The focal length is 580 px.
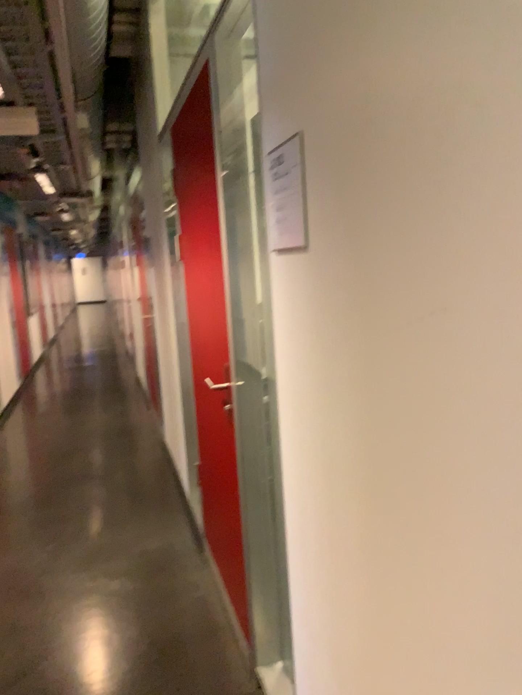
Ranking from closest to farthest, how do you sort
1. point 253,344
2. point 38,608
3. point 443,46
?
point 443,46 < point 253,344 < point 38,608

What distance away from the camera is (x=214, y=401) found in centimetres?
226

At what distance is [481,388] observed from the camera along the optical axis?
0.63 meters

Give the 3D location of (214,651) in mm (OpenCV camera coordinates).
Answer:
(-172, 1193, 2225)

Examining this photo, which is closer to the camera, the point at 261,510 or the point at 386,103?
the point at 386,103

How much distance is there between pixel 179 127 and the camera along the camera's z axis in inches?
95.2

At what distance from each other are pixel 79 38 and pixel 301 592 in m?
2.45

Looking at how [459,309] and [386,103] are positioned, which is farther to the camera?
[386,103]

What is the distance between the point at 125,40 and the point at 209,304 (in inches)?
107

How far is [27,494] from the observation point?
154 inches

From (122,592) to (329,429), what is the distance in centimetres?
199

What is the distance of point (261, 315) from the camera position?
183 centimetres

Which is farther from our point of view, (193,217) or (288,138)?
(193,217)

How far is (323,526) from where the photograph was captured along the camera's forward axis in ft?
3.87

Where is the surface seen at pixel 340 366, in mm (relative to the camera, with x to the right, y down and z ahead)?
(140, 47, 1020)

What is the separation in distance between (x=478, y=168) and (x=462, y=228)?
0.07m

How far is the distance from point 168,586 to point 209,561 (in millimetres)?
222

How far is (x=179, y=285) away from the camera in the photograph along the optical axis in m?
3.11

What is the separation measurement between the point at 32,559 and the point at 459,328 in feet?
9.83

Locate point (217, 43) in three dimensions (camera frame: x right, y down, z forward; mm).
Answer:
(-128, -896, 1758)

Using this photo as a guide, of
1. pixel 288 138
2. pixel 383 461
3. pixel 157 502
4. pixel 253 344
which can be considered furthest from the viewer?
pixel 157 502

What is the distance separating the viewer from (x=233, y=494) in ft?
6.92

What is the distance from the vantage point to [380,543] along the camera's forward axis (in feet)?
3.02
